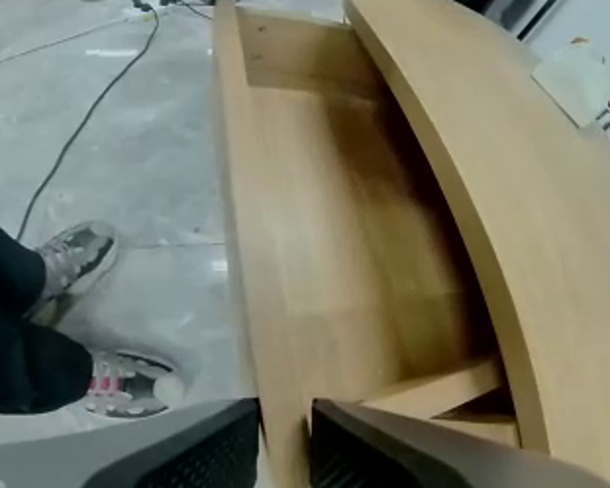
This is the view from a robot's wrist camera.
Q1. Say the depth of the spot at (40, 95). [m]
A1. 0.613 m

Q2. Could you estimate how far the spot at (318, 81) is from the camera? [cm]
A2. 30.6 cm

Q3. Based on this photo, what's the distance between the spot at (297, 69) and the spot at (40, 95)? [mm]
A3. 845 mm

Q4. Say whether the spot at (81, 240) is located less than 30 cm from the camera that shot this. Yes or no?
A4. No

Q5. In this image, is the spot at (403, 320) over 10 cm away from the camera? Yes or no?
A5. Yes

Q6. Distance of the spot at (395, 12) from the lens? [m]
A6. 0.247 m

